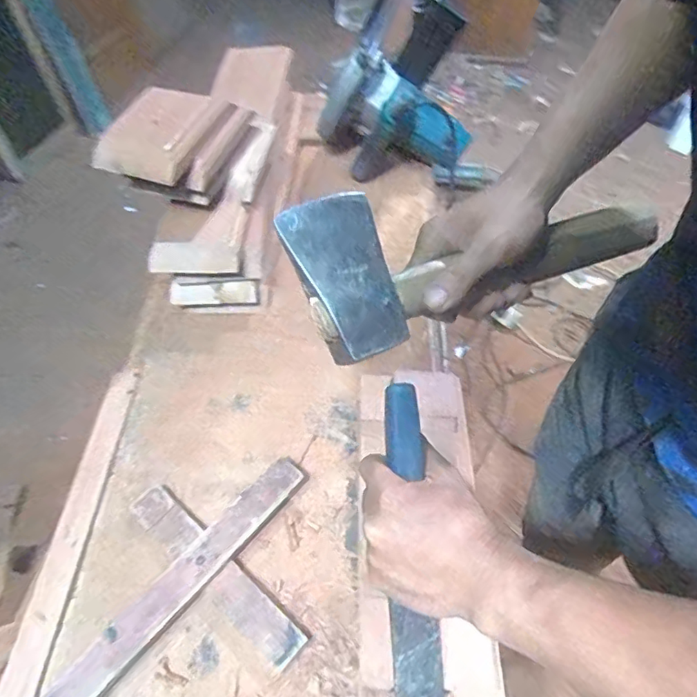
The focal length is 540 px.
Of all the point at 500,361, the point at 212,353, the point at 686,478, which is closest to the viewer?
the point at 686,478

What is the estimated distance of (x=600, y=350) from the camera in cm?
51.9

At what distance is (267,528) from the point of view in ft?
1.770

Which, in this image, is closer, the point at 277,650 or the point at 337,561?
the point at 277,650

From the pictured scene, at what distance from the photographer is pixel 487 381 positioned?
4.659 ft

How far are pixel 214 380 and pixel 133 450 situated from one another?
12.0 centimetres

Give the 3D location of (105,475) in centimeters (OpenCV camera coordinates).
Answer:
(-26.5, 13.9, 58.9)

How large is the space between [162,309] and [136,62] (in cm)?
34.7

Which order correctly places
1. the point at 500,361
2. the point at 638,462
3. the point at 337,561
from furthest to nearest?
the point at 500,361 > the point at 337,561 > the point at 638,462

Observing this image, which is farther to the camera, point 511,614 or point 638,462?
point 638,462

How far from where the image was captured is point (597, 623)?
0.284 meters

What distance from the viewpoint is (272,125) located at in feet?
2.451

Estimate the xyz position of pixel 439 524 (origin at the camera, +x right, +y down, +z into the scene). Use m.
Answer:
(0.060, 0.117, 0.358)

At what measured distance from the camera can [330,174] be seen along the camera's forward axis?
862 millimetres

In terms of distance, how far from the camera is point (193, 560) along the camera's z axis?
1.641 feet

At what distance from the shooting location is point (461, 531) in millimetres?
358

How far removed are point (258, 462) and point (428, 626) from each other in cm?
25.8

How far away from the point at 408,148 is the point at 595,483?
588 millimetres

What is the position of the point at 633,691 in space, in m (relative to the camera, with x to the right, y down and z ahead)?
(0.139, 0.167, 0.262)

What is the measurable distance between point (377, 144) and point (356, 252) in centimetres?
56.8

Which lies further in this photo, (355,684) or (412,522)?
(355,684)

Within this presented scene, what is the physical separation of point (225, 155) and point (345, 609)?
517 millimetres

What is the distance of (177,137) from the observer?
60.0 cm
